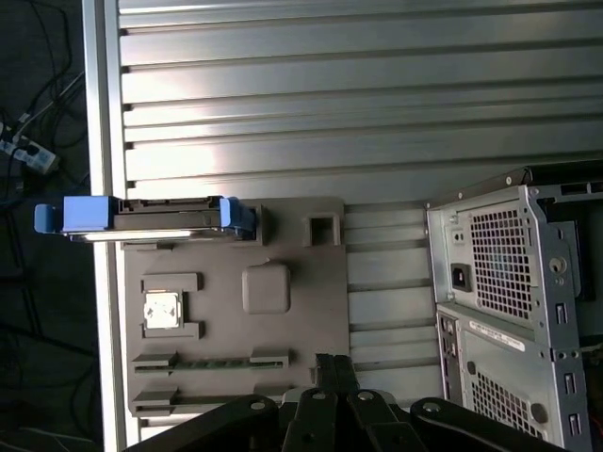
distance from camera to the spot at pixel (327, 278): 36.7 cm
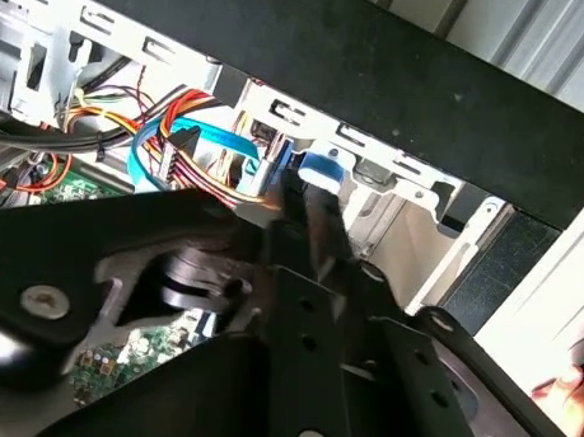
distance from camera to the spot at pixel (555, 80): 32.6 cm
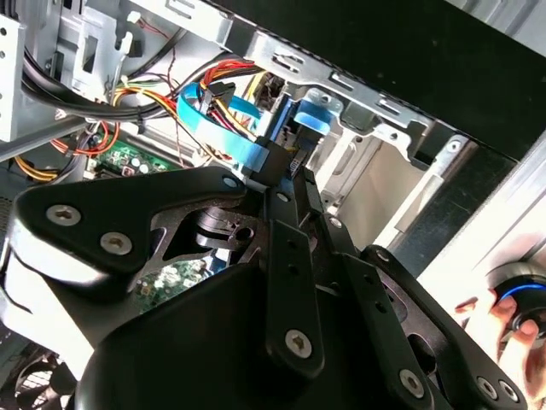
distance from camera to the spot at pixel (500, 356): 33.9 cm
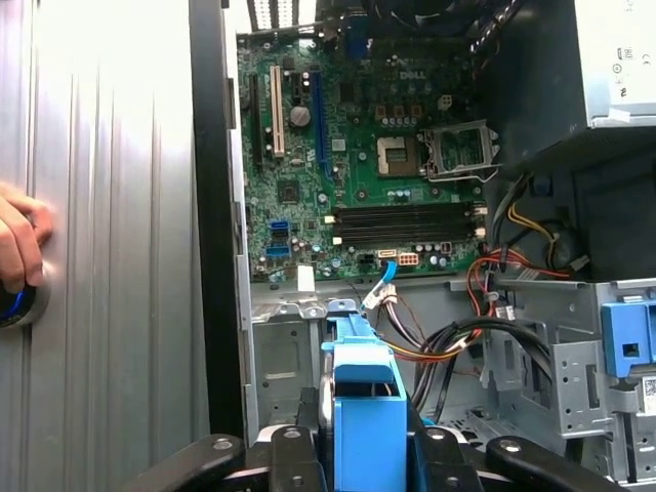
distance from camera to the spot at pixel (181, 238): 40.1 cm
